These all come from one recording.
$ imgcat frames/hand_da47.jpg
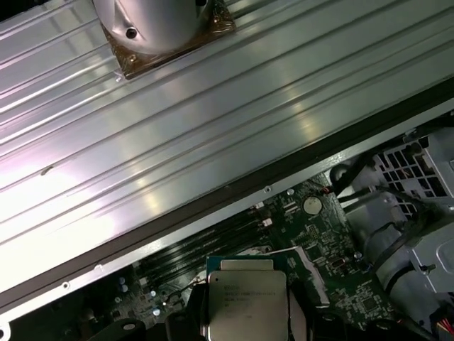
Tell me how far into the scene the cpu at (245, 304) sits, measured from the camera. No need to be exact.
15 centimeters.
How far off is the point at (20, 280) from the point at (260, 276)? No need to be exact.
36 centimeters.
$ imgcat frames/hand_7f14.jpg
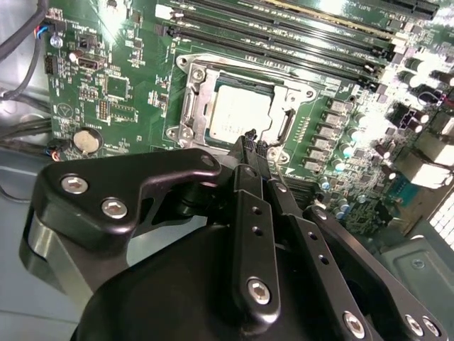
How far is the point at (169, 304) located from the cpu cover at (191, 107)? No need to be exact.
16 centimeters.
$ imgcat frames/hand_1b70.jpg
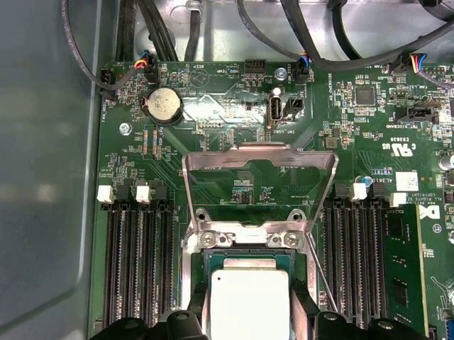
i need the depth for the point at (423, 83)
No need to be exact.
17 centimeters.
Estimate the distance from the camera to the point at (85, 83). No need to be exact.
16 centimeters.
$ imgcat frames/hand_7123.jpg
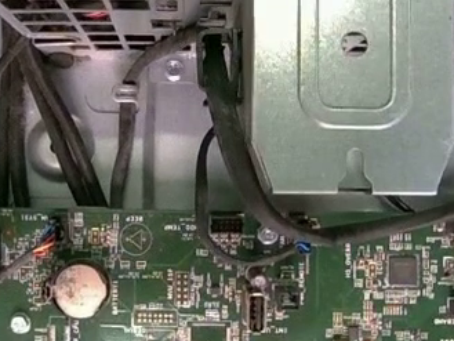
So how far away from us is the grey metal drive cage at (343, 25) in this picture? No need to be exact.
13 centimeters.
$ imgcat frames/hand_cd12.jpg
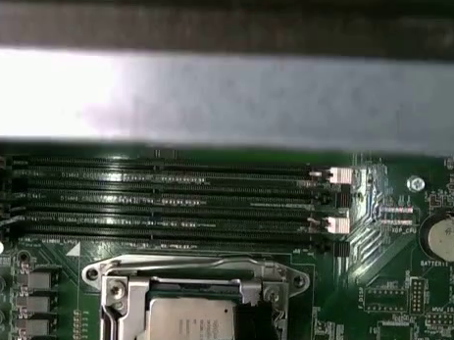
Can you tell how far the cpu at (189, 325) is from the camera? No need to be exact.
17 centimeters.
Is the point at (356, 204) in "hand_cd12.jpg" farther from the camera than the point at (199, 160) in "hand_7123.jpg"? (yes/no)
No.
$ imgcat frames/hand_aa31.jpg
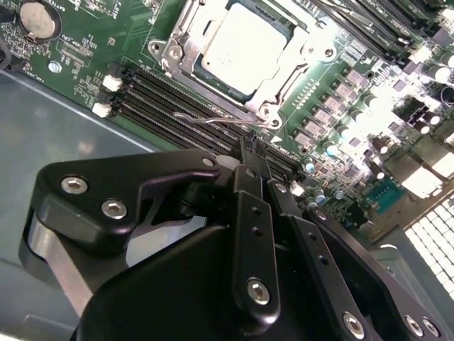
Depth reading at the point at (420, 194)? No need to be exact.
19 centimeters.
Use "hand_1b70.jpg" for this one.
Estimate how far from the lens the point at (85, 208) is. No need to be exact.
16 centimeters.
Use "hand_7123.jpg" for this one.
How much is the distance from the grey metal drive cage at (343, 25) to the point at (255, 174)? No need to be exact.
4 centimeters.
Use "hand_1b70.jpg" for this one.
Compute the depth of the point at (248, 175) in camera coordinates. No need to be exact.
17 centimeters.
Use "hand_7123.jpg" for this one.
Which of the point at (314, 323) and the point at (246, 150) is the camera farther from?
The point at (314, 323).
